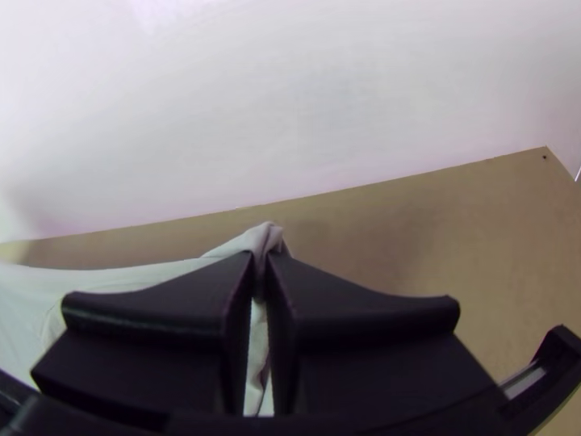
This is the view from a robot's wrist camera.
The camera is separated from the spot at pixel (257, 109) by 23.8 centimetres.
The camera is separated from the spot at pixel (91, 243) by 32.2 centimetres.
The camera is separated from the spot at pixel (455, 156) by 27.5 centimetres.
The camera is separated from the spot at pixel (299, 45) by 19.6 centimetres.
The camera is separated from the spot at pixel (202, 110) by 23.5 centimetres.
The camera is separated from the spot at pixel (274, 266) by 8.4 centimetres.
